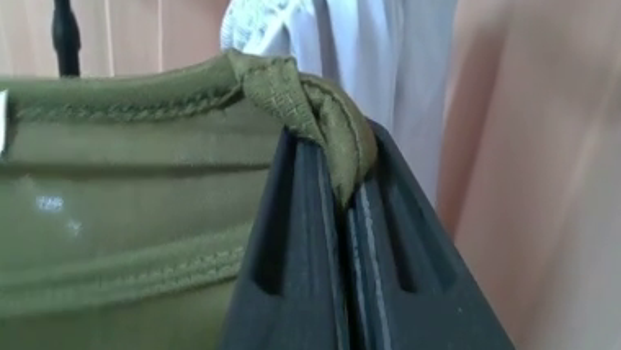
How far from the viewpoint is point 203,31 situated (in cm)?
78.5

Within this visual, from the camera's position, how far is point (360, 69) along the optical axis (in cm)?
34.2

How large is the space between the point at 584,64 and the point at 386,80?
1.042 feet

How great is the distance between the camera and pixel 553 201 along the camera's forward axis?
0.658m

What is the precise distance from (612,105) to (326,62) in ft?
1.303

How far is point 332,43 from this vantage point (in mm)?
329

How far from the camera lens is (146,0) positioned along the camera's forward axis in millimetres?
821

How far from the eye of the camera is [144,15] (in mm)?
834

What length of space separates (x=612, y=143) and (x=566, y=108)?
0.200 feet

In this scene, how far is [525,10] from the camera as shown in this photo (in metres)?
0.576

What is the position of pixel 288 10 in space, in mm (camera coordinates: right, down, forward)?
(-13, -98, 311)

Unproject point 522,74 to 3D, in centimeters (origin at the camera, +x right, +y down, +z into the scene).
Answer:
(24.2, -11.5, 60.8)

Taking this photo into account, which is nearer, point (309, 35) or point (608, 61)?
point (309, 35)

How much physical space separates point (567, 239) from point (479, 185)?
123mm

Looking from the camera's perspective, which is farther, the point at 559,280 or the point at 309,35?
the point at 559,280

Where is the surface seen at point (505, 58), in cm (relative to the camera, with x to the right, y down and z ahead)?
(22.5, -13.5, 61.0)

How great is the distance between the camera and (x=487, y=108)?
2.131 feet

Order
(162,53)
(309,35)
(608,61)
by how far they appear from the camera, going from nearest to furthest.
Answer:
(309,35) → (608,61) → (162,53)

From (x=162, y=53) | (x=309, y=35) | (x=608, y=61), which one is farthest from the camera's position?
(x=162, y=53)

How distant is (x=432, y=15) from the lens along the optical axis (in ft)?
1.359

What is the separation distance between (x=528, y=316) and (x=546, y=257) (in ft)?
0.346

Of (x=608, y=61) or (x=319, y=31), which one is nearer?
(x=319, y=31)
